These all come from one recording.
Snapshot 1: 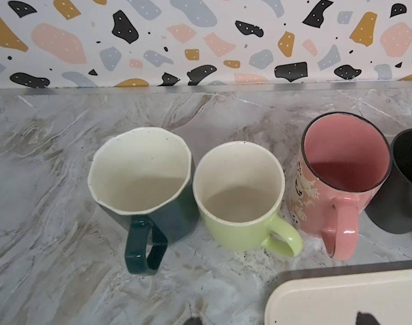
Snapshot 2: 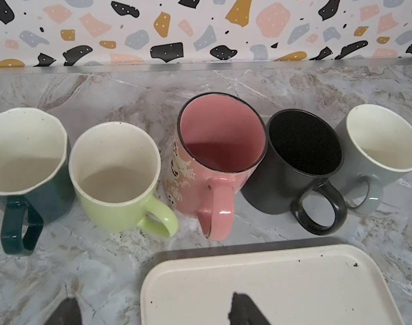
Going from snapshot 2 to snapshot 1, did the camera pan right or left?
left
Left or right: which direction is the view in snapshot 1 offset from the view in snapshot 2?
left
